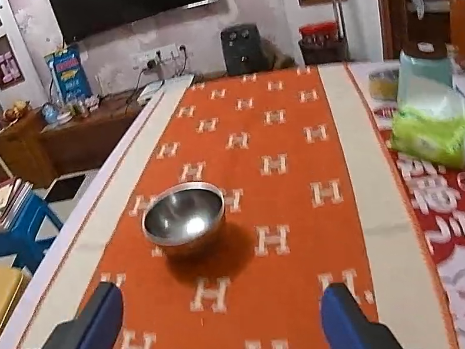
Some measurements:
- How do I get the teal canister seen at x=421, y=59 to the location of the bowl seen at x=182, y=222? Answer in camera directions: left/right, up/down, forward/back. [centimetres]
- 39.7 centimetres to the left; 27.0 centimetres down; 3.8 centimetres back.
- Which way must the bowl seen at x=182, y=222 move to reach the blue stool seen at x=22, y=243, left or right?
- Left.
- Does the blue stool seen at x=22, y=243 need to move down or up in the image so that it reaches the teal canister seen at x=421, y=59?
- Up.
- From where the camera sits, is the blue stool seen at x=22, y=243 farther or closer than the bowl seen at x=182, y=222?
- Farther.
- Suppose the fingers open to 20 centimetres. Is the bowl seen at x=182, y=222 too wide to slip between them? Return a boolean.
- False
